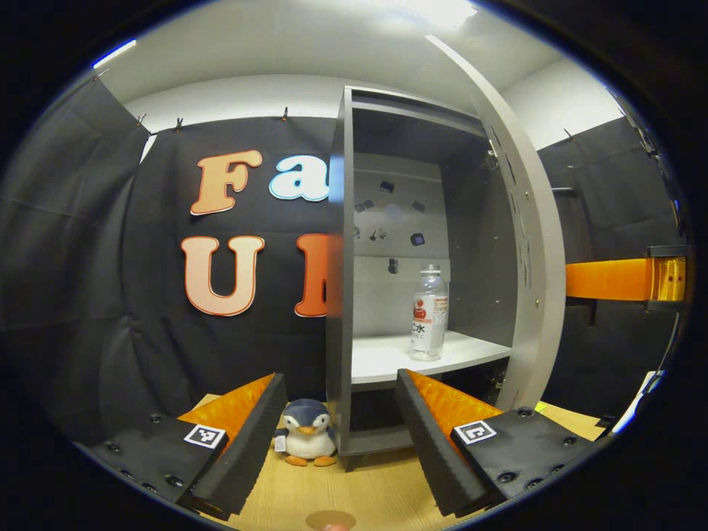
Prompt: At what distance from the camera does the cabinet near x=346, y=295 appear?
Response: 31.8 centimetres.

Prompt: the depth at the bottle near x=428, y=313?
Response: 40.2 centimetres.

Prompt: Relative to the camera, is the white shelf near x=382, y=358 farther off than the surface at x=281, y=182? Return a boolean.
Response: False

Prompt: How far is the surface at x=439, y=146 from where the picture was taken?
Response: 57.0 centimetres.

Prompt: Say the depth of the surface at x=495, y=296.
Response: 47.3 centimetres.

